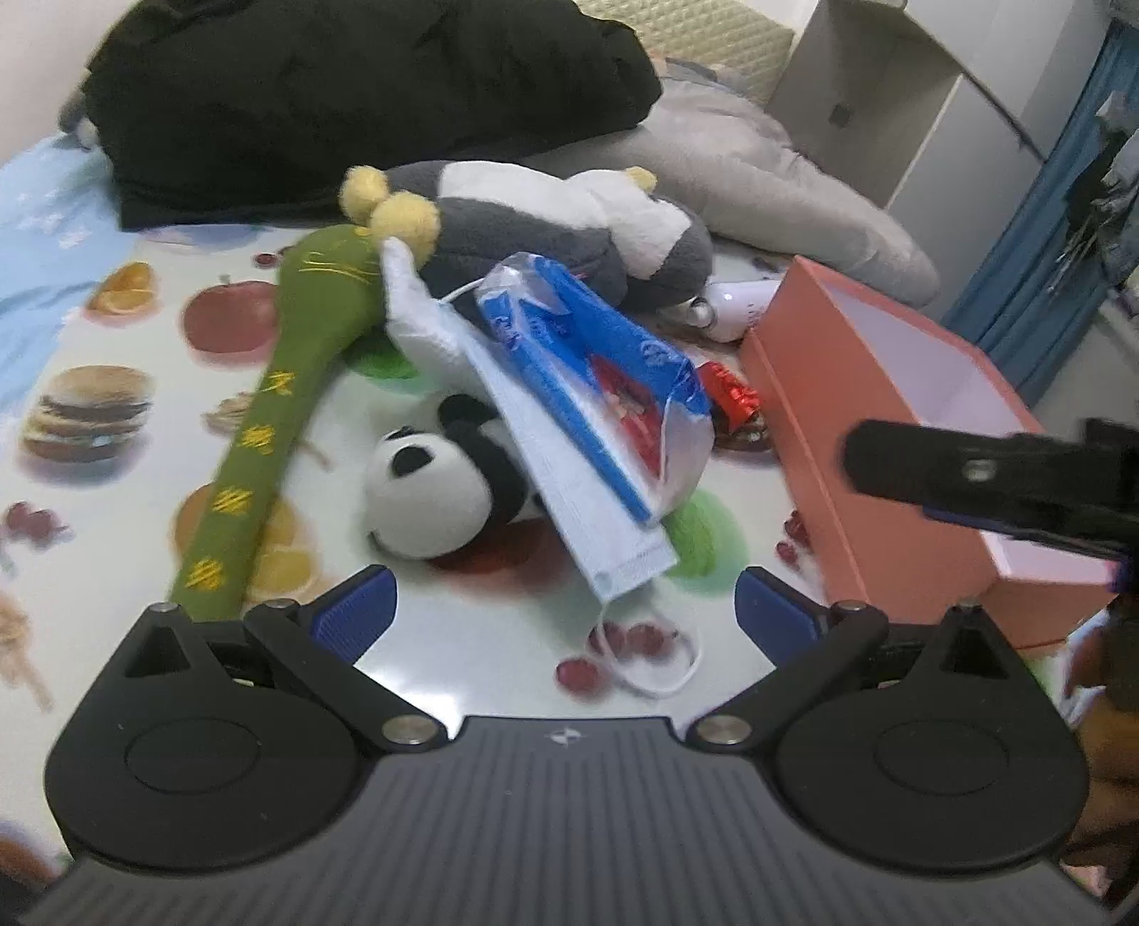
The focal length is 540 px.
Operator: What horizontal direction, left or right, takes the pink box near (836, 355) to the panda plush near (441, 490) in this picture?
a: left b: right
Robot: a
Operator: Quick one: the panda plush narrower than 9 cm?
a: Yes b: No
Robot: a
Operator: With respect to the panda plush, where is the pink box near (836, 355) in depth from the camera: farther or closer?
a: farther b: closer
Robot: a
